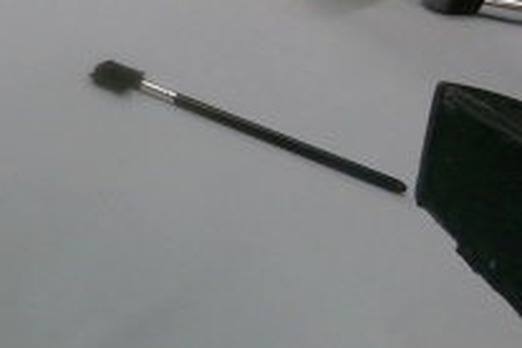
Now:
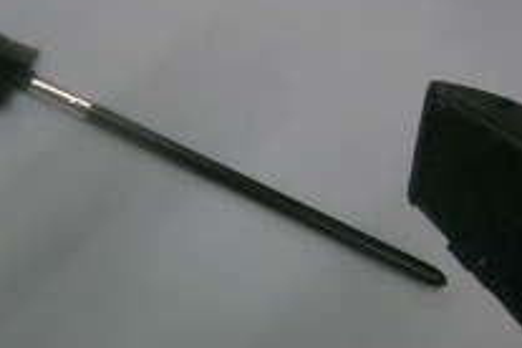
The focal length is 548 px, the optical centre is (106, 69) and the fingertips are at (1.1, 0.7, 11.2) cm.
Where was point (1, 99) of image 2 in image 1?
[123, 91]
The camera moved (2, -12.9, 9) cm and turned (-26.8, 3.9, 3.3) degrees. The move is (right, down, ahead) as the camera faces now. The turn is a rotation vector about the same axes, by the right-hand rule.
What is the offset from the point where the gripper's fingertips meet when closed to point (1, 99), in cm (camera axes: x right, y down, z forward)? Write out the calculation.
Same point in image 1: (123, 91)
Lens distortion: small
Corrected for the turn = (123, 91) rotated by (26.8, -3.9, -3.3) degrees = (78, -181)
Shift in y = -181 - 99 = -280 px
Pixels from centre = -181 - 69 = -250 px
Depth = (focal length × move down - pixels from centre × move ahead) / shift = (548 × (-12.9) - (-250) × 9) / (-280) = (-7069.2 - (-2250)) / (-280) = -4819.2 / (-280) = 17.2 cm
Right of the camera = (x - centre x) × depth / focal length = (1 - 106) × 17.2 / 548 = -3.3 cm
Down from the camera = (y - centre y) × depth / focal length = (99 - 69) × 17.2 / 548 = 0.9 cm
Offset = (right, down, depth) - fingertips = (-3.3, 0.9, 17.2) - (1.1, 0.7, 11.2) = (-4.4, 0.2, 6.0) cm
Between the fingers? no
